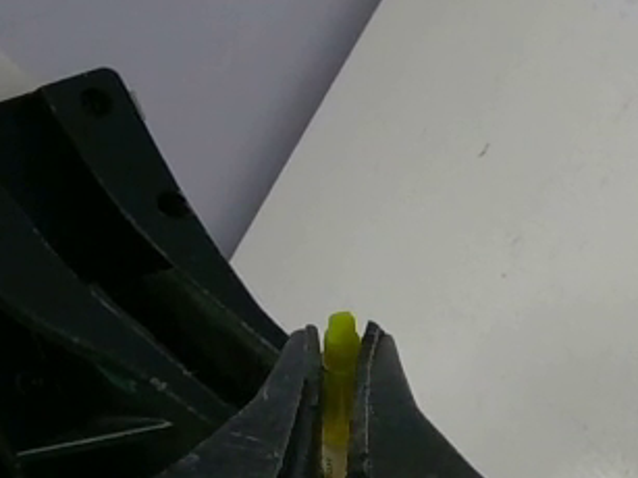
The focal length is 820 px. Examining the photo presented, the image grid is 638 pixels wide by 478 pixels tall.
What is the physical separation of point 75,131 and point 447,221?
15.76 inches

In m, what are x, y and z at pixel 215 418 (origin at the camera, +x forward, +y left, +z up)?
(0.158, 0.020, -0.034)

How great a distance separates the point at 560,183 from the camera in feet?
1.637

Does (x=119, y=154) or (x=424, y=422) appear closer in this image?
(x=424, y=422)

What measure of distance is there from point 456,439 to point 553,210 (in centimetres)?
15.3

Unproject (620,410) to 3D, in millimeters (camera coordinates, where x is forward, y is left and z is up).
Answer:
(418, -158, -90)

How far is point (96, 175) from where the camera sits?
19.2 centimetres

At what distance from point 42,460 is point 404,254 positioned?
427mm

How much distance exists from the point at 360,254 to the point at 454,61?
0.163 metres

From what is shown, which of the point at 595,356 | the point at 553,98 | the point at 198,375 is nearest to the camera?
the point at 198,375

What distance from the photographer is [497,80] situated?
0.573 metres

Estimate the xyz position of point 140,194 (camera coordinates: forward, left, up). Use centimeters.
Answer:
(19.4, 4.1, 1.0)

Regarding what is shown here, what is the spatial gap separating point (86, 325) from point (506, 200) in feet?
1.314

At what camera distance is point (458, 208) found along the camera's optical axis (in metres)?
0.563

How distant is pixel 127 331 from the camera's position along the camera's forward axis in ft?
0.560

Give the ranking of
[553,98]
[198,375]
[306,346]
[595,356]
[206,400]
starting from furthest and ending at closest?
[553,98] > [595,356] > [198,375] > [206,400] > [306,346]

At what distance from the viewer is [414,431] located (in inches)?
3.78

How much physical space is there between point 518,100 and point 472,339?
0.167 m

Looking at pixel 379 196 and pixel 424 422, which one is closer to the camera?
pixel 424 422

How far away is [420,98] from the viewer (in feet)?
2.079

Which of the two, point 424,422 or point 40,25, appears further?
point 40,25

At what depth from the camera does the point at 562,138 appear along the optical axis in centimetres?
50.9

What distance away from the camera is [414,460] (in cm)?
8.7
